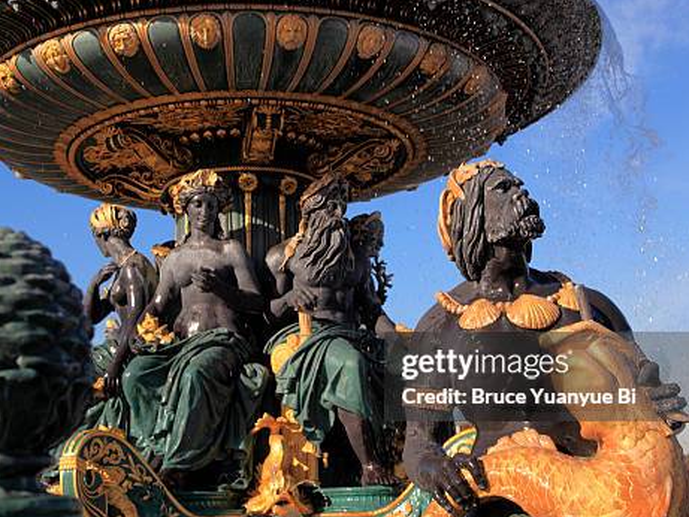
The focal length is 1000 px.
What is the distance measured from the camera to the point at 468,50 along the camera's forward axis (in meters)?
7.51

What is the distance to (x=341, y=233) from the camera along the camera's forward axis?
22.5 ft

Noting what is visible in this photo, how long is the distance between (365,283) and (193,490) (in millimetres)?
1997

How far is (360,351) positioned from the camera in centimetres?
638

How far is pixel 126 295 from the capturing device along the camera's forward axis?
765cm

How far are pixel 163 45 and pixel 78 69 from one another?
684mm

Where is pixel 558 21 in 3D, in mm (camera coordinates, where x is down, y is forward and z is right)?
(-1783, 7641, 1607)

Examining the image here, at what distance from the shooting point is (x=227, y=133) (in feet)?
25.7

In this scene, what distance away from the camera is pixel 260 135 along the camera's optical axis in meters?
7.67

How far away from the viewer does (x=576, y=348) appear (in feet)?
10.6

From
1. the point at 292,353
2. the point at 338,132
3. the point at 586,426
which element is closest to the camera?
the point at 586,426

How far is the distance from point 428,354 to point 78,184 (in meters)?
6.48

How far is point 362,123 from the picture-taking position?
25.6 ft

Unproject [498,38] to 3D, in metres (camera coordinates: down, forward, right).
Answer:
(-1.65, 7.58, 1.15)

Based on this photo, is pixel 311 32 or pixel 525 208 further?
pixel 311 32

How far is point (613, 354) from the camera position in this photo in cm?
316

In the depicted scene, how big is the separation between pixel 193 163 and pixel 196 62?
58.7 inches

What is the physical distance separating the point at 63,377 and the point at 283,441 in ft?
15.9

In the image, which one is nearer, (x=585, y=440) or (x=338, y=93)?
(x=585, y=440)

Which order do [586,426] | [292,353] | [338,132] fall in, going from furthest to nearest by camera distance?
[338,132]
[292,353]
[586,426]

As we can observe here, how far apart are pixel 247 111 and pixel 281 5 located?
108 cm

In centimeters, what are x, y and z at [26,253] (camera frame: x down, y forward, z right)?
(-1, 160, -52)
